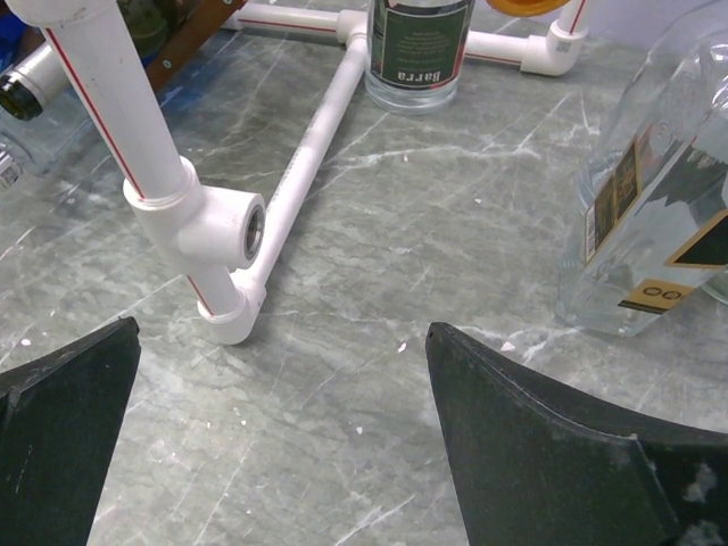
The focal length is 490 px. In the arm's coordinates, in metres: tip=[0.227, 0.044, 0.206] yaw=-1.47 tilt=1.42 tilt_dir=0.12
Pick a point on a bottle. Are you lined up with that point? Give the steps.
Bottle: pixel (415, 27)
Spot straight below the gripper: (320, 462)
Gap right in the image ≈ 0.090 m
Gap up in the image ≈ 0.325 m
Image right, in the arm's axes = (cos(yaw), sin(yaw)) = (cos(-1.47), sin(-1.47)) = (0.101, -0.995)
Image up, in the arm's axes = (-sin(yaw), cos(yaw)) = (0.995, 0.101)
Move = gap right × image right + gap up × image up = 0.090 × (0.101, -0.995) + 0.325 × (0.995, 0.101) = (0.332, -0.057) m
Goal = tip + move = (0.227, 0.044) + (0.332, -0.057) = (0.559, -0.013) m
Length of the move = √(0.332² + (-0.057)²) = 0.337 m
Lined up (within 0.02 m)? 0.337 ≥ 0.02, so no
